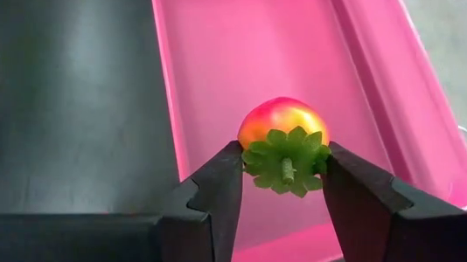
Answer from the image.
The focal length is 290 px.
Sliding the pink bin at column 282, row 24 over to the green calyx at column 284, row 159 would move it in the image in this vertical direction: down.
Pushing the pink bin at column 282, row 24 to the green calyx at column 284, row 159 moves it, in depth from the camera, closer
